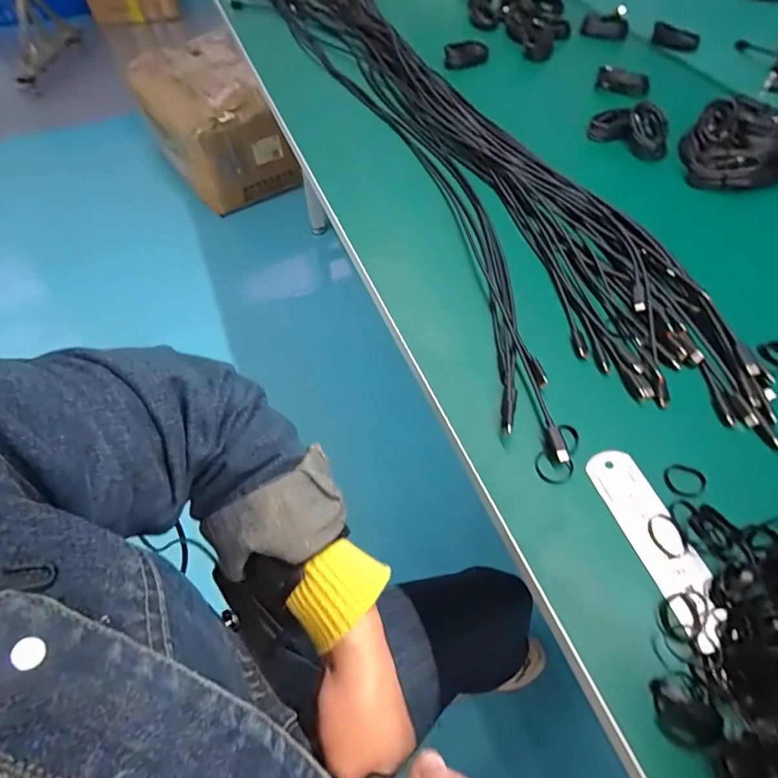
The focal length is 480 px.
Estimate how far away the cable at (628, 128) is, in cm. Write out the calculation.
Edge pixels: (586, 131), (668, 131)
Physical size ≈ 10.2 cm
Size in pixels = 668 - 586 = 82 px
Depth = focal length × physical size / size in pixels = 480 × 10.2 / 82 = 59.7 cm
